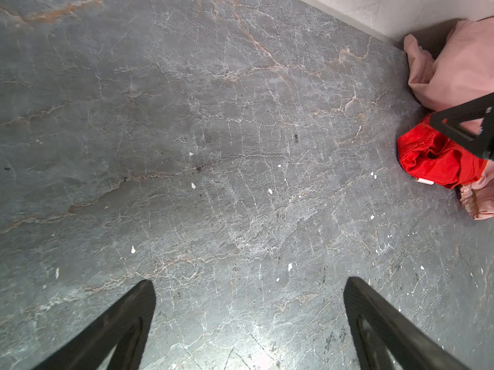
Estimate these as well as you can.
- cloth (x, y): (436, 160)
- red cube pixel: not in the image
- small white tag visible: yes
